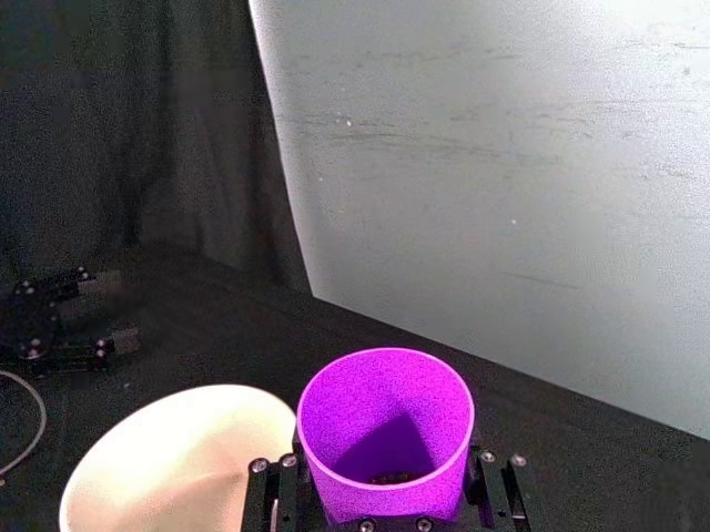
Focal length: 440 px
**Question:** Work out how far point [560, 287] is from the camera's viewpoint.
A. 674 millimeters B. 1369 millimeters
**Answer:** A

**Question:** Q: distance between point [359, 149] and point [73, 251]?
A. 370 millimeters B. 556 millimeters C. 1253 millimeters D. 835 millimeters
**Answer:** B

**Question:** Give me the depth of point [118, 27].
A. 724 millimeters B. 193 millimeters C. 374 millimeters
**Answer:** A

**Question:** Taking depth into account, what's the distance between point [490, 191] and point [652, 357]?
A. 635 millimeters B. 337 millimeters
**Answer:** B

**Question:** If I'm looking through this camera, how far away is point [359, 149]?
A. 539 millimeters B. 820 millimeters
**Answer:** B

